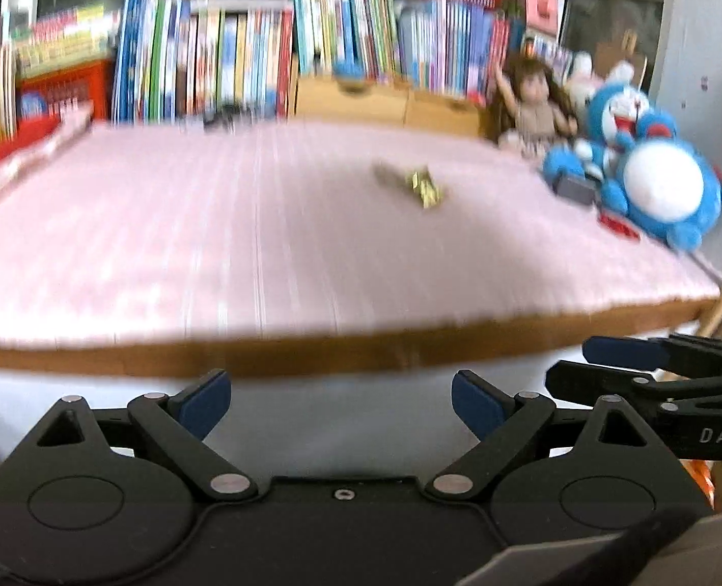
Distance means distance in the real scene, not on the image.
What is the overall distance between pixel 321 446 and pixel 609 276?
346 mm

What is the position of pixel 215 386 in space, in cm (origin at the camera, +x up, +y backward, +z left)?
(-3.2, -11.8, 4.8)

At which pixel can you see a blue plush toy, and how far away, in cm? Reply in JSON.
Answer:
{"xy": [652, 175], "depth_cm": 44.4}

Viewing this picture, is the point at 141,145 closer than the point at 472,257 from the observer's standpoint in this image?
No

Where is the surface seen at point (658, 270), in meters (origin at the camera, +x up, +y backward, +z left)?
(0.025, -0.371, -0.377)

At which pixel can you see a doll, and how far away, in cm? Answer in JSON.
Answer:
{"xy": [535, 109], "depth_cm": 67.8}

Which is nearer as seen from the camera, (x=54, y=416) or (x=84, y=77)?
(x=54, y=416)

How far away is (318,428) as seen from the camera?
1.158ft

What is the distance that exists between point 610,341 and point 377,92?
69.0cm

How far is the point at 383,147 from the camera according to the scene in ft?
1.851

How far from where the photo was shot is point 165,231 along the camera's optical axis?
10.79 inches

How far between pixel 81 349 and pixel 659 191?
2.317 feet

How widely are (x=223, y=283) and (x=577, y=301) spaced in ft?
0.899

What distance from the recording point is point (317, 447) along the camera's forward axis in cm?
37.2

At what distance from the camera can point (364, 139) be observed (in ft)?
1.935

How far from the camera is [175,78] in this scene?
600 mm

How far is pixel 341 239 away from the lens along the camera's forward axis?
0.988 feet

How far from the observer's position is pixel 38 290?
19.2 cm

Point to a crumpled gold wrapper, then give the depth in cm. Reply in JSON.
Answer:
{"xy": [425, 189], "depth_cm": 38.8}

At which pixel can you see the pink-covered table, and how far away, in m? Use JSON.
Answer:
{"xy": [245, 246], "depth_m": 0.273}

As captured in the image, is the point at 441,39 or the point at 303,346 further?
the point at 441,39
